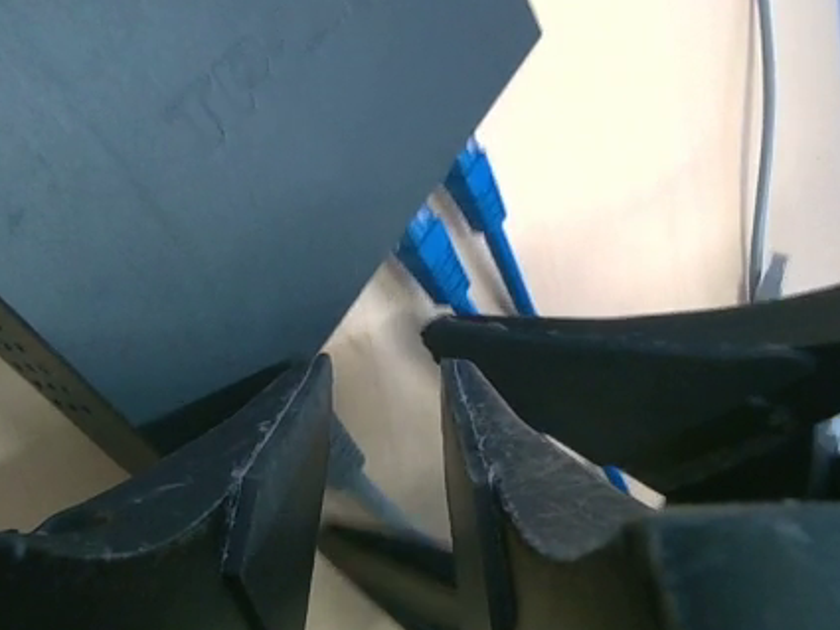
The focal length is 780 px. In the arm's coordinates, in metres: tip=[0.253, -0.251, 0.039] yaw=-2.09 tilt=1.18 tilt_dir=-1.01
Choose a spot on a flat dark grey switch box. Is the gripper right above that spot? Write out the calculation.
Flat dark grey switch box: pixel (168, 99)
Spot straight below the gripper: (351, 370)
Error right in the image ≈ -0.043 m
Error up in the image ≈ 0.046 m
Image right, in the arm's axes = (cos(yaw), sin(yaw)) = (cos(-2.09), sin(-2.09)) = (-0.496, -0.868)
Image up, in the arm's axes = (-sin(yaw), cos(yaw)) = (0.868, -0.496)
Move = error right × image right + error up × image up = -0.043 × (-0.496, -0.868) + 0.046 × (0.868, -0.496) = (0.061, 0.015) m
New position = tip + move = (0.253, -0.251) + (0.061, 0.015) = (0.314, -0.236) m
Distance to move = √(0.061² + 0.015²) = 0.063 m
Lined up (within 0.02 m)? 0.063 ≥ 0.02, so no
